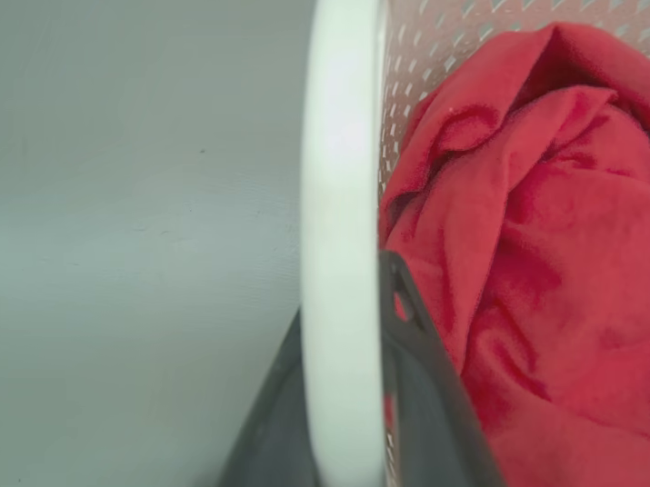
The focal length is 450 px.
Is the surface at (x=116, y=292) more than 51 cm from where the picture was taken?
A) No
B) Yes
Answer: A
Does the surface at (x=95, y=269) sit beyond the 50 cm mark from the camera?
A) No
B) Yes
Answer: A
I'm wondering how far the surface at (x=116, y=292) is from the surface at (x=182, y=1).
A) 12.5 cm
B) 25.1 cm
Answer: B
